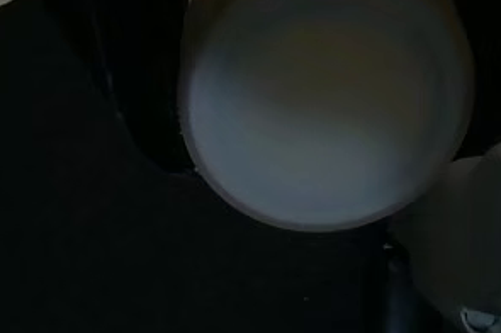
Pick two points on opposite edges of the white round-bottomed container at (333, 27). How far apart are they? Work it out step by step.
Physical size ≈ 3.1 cm
Opposite edges: (184, 27), (462, 27)
Apparent size = 462 - 184 = 278 px
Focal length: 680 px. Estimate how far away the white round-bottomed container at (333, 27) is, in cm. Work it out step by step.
Distance from the camera = focal length * physical size / apparent size = 680 * 3.1 / 278 = 7.6 cm
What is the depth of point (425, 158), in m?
0.08
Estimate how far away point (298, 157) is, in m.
0.08
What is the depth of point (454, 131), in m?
0.08
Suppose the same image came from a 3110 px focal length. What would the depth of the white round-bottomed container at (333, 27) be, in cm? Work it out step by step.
Distance from the camera = focal length * physical size / apparent size = 3110 * 3.1 / 278 = 34.7 cm
